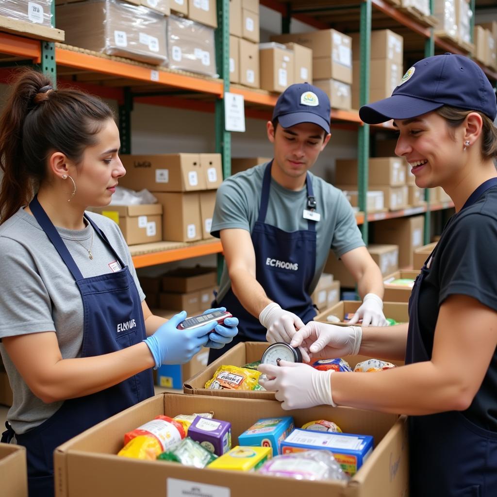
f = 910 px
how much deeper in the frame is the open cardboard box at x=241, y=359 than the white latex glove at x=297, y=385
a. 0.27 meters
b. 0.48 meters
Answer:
b
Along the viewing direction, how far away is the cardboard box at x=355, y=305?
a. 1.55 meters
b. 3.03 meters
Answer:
b
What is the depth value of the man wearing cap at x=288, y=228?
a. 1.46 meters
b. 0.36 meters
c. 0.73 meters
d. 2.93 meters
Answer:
d
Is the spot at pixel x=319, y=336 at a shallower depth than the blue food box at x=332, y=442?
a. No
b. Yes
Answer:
a
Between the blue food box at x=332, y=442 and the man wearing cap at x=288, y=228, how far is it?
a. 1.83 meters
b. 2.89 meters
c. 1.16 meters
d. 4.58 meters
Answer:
c
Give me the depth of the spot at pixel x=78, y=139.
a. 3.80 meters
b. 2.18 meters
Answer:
b
